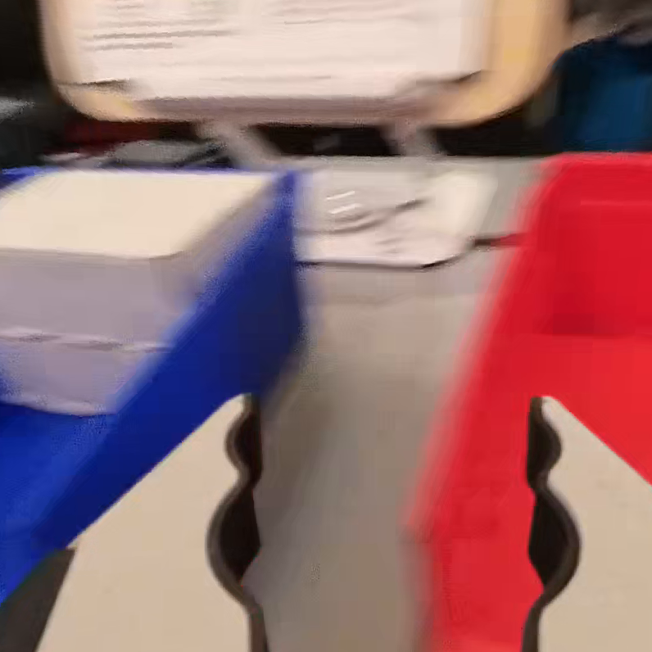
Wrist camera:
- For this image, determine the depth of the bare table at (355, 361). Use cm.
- Estimated at 43.2 centimeters.
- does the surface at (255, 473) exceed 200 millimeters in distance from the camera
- no
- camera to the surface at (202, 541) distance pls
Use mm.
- It's 90 millimeters away.
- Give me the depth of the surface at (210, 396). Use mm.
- Maybe 333 millimeters.
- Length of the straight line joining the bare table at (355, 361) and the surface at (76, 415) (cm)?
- Close to 17.8 centimeters.
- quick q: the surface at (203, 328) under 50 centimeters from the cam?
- yes
